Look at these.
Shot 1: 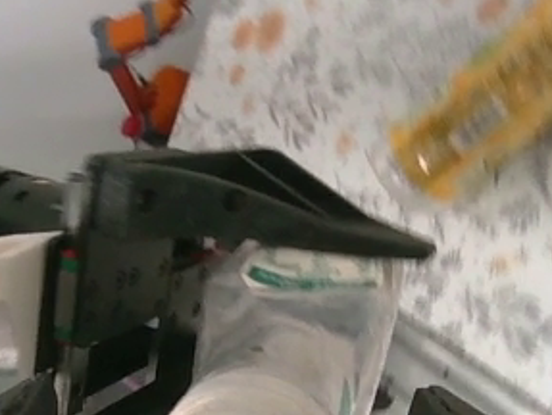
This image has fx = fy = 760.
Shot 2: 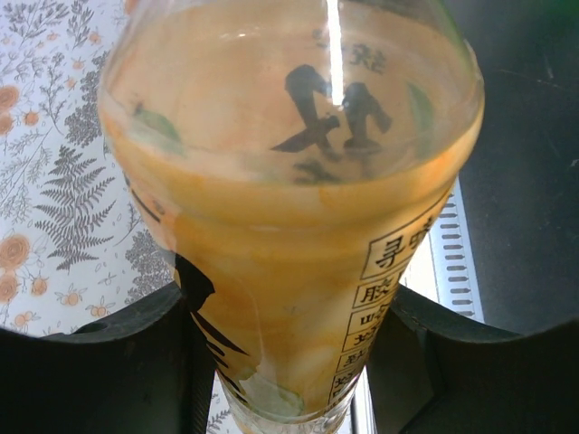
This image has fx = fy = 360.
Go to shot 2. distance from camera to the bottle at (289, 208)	59 mm
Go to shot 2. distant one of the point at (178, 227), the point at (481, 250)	the point at (481, 250)
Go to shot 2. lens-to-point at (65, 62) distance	475 mm
